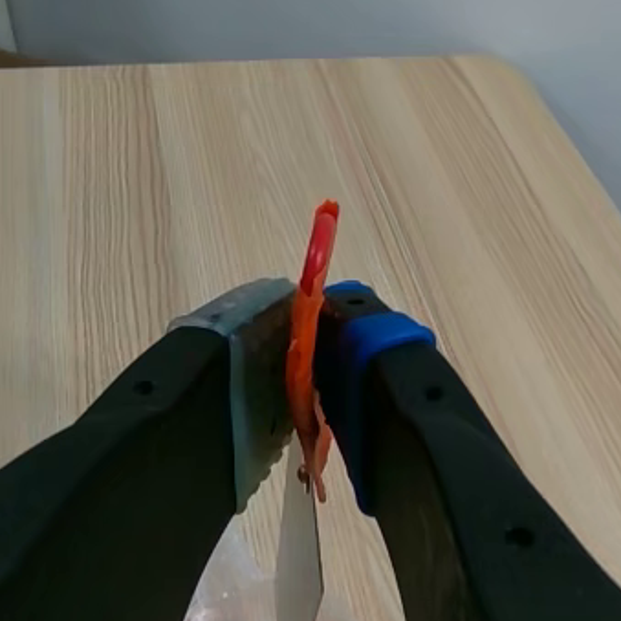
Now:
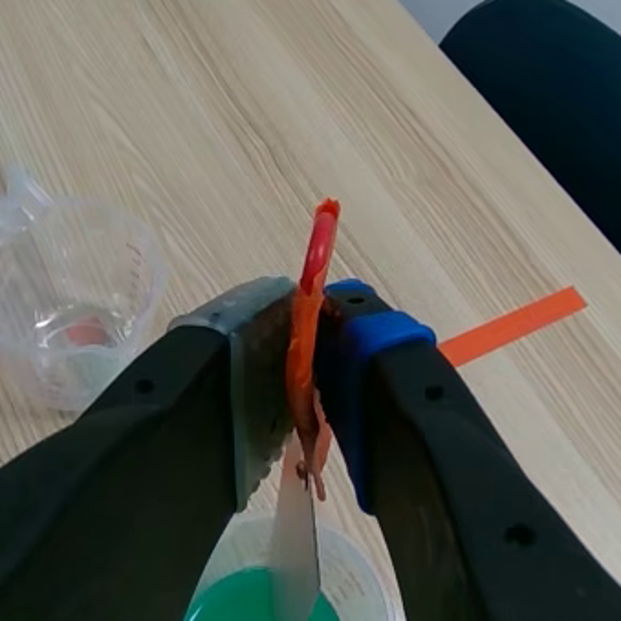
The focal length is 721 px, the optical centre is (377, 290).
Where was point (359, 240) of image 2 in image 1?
hidden
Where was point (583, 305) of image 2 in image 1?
out of view
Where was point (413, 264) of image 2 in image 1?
out of view
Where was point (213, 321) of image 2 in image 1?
on the gripper
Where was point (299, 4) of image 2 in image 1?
[542, 255]
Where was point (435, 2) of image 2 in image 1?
out of view
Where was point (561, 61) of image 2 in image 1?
out of view
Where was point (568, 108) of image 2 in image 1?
out of view
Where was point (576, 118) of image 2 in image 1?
out of view
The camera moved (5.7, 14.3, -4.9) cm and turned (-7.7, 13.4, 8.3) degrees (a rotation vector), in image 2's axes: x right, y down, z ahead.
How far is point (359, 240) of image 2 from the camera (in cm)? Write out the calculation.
Match in image 1: hidden, so can't triangulate
Estimated depth ~ 51.9 cm
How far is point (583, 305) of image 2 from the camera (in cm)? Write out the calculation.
Match in image 1: out of view, so can't triangulate
Estimated depth ~ 53.6 cm
